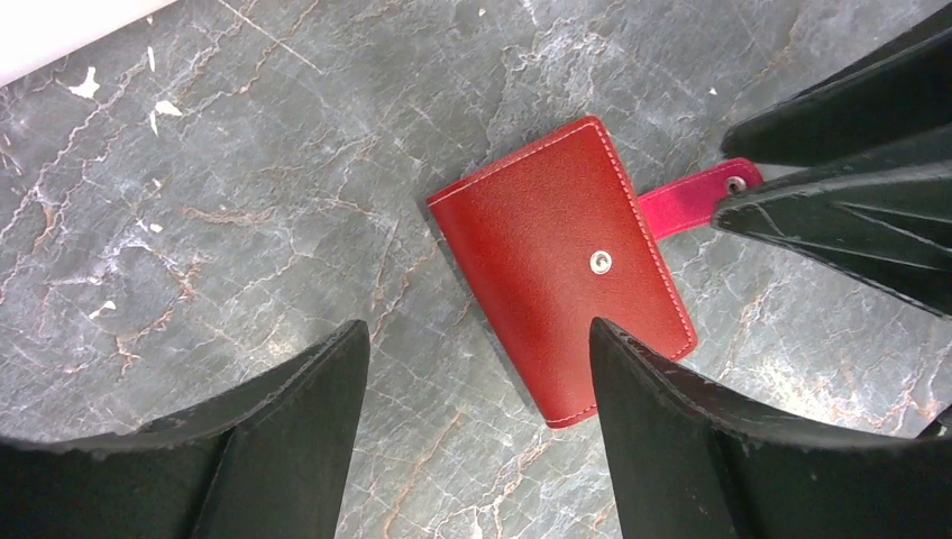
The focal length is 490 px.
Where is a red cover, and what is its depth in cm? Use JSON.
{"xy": [540, 212], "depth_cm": 18.2}
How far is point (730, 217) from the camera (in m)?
0.167
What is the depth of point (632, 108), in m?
0.209
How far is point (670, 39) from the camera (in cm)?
21.2
